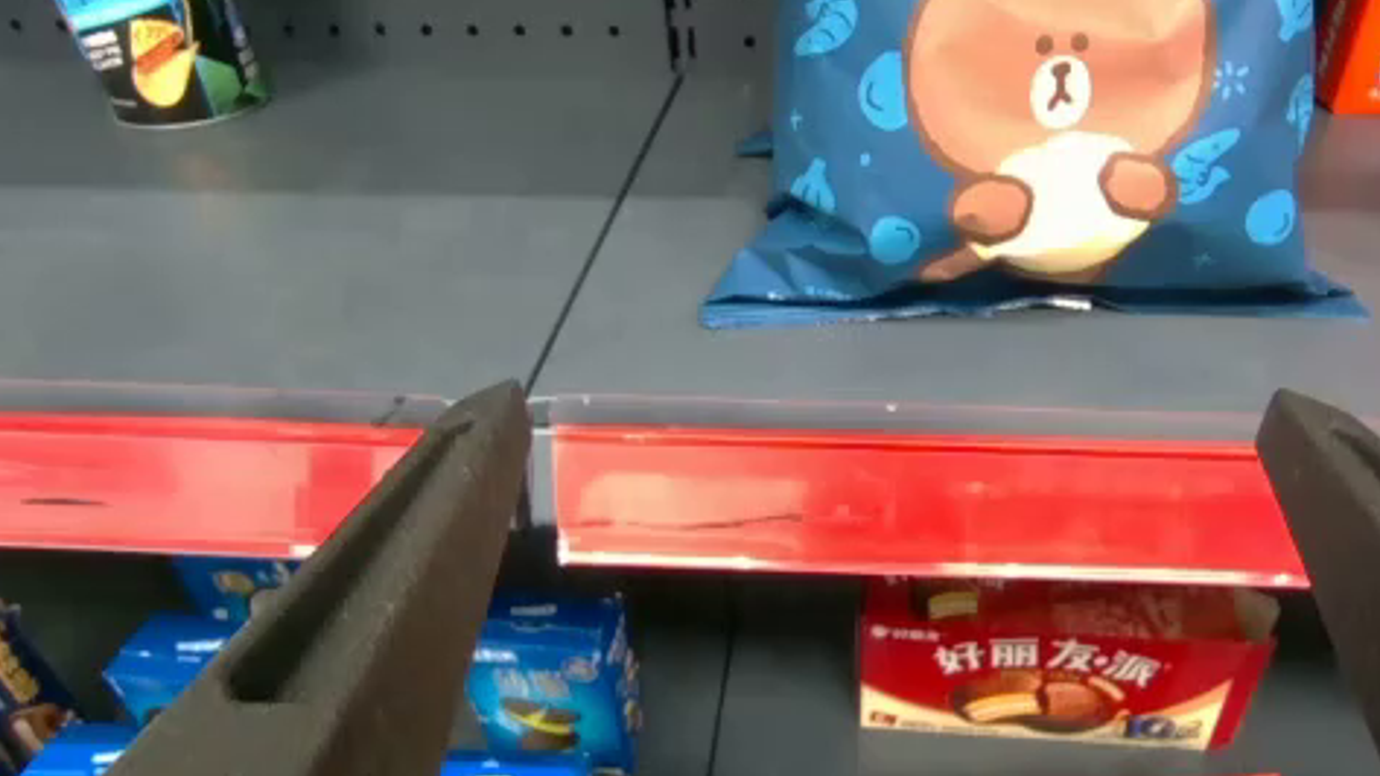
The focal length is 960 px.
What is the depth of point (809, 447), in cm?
27.0
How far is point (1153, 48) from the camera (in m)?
0.275
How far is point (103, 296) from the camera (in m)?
0.321
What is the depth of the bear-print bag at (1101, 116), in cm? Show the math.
Real span ~ 16.1 cm
Opposite edges: (773, 123), (1310, 113)
Apparent span = sqrt((1310 - 773)**2 + (123 - 113)**2) = 537 px
Distance = focal length * real span / apparent span = 960 * 16.1 / 537 = 28.8 cm
